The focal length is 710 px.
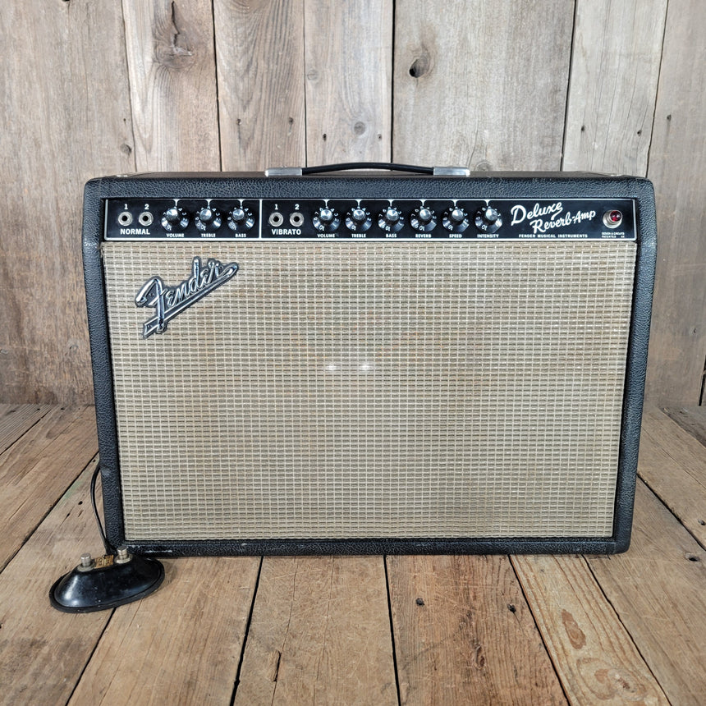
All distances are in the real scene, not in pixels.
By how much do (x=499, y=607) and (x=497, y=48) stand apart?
37.9 inches

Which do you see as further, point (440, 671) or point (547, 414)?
point (547, 414)

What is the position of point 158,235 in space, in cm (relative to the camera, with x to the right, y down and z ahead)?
(-23, -14, 83)

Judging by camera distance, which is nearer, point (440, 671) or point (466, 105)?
point (440, 671)

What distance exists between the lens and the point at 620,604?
0.83 metres

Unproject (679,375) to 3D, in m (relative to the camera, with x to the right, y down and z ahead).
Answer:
(0.67, 0.05, 1.46)

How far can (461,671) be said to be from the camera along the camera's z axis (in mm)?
720

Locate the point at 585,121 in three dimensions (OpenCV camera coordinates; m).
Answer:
(0.43, -0.43, 1.31)

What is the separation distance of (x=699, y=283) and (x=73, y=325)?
1.26m

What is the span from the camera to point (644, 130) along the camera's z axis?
133cm

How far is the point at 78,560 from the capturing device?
0.92 meters

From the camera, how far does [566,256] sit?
2.73 ft

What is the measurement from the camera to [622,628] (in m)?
0.78

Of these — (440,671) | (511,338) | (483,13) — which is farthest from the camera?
(483,13)

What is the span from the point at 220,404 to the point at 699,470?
82cm

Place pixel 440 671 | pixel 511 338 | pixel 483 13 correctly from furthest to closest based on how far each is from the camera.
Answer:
pixel 483 13, pixel 511 338, pixel 440 671

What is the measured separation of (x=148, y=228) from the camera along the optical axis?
83 centimetres

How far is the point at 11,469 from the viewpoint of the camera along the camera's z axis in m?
1.19

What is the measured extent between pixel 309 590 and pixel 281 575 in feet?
0.16

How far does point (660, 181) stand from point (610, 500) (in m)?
0.73

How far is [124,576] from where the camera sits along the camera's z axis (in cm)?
84

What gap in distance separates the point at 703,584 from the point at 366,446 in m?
0.44
